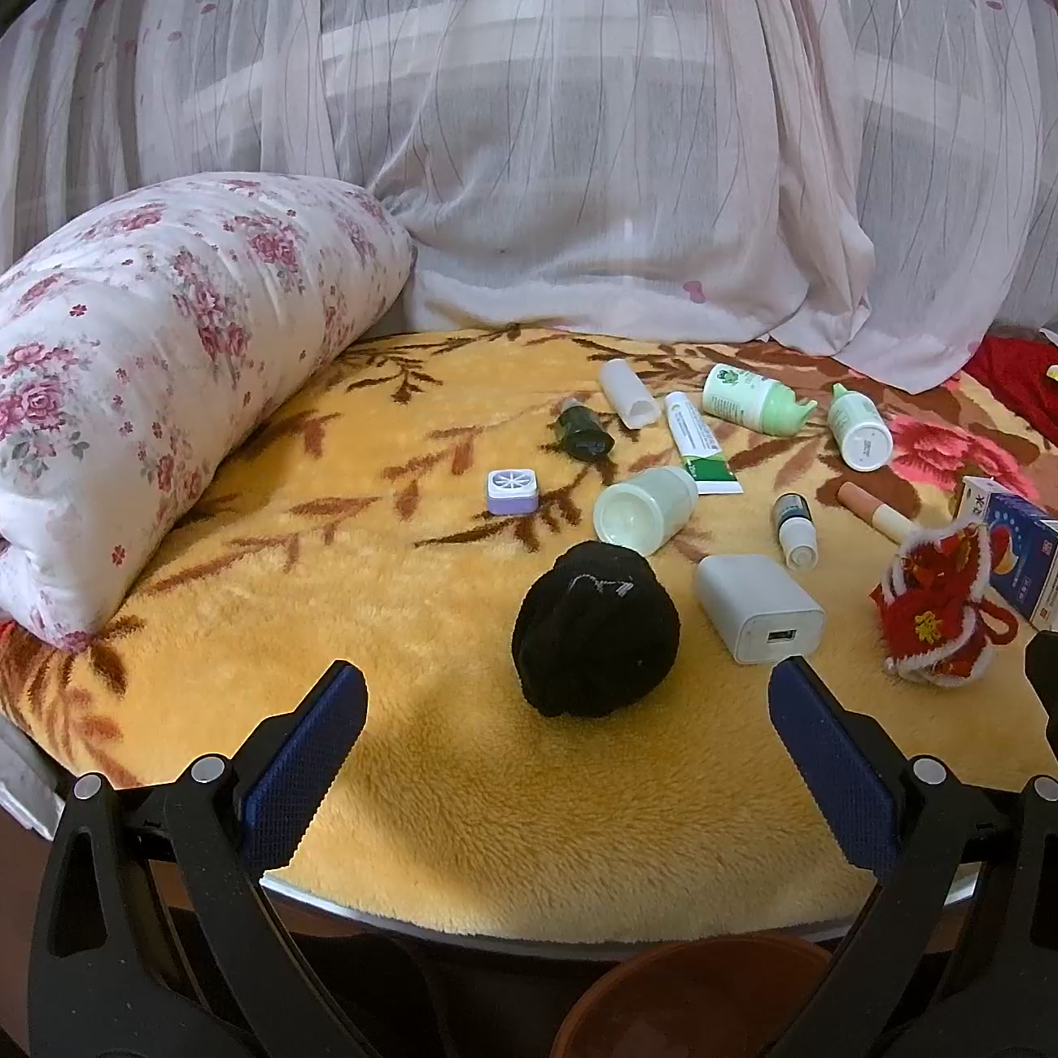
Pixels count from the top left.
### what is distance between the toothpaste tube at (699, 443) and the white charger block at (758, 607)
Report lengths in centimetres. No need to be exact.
Around 20 centimetres

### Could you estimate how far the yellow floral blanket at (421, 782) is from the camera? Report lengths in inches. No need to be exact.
Around 6 inches

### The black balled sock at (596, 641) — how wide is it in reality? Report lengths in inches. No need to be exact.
Around 2 inches

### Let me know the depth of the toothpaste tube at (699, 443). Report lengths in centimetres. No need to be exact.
Around 36 centimetres

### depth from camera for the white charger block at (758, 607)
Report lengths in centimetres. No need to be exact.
Around 18 centimetres

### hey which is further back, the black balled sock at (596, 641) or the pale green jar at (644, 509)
The pale green jar

